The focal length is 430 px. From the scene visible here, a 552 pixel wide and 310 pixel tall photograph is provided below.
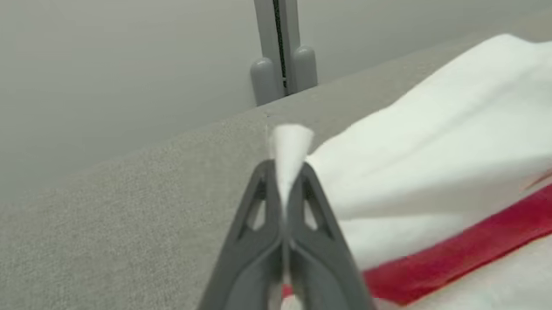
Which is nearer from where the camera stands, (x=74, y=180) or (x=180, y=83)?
(x=74, y=180)

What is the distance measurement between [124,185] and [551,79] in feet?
0.895

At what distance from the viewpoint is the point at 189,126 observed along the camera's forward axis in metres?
0.684

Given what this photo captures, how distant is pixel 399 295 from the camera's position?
0.199 metres

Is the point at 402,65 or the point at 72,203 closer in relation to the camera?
the point at 72,203

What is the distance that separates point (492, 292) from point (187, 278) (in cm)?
15.2

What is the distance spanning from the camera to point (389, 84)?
36.5 centimetres

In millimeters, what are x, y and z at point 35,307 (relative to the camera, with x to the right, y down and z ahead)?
(-130, 83, 237)

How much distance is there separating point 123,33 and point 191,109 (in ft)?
0.510

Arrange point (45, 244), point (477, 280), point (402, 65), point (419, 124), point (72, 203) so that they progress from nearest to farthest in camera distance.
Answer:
point (419, 124)
point (477, 280)
point (45, 244)
point (72, 203)
point (402, 65)

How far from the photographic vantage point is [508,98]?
0.127m

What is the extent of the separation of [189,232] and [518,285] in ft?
0.581

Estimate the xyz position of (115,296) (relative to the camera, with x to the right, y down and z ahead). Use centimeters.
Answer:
(-8.5, 7.6, 23.4)

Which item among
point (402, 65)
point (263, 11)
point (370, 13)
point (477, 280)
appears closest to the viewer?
point (477, 280)

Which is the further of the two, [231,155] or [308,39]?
[308,39]

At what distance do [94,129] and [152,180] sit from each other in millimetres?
364

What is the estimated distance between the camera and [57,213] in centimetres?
30.1

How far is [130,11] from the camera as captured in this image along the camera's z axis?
1.810 ft

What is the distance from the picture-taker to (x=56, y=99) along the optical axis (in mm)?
581

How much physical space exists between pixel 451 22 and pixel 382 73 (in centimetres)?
47.4

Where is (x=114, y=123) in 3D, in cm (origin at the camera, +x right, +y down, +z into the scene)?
(-23.3, -4.6, 63.4)

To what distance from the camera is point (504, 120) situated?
0.125m

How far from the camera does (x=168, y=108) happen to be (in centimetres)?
65.5
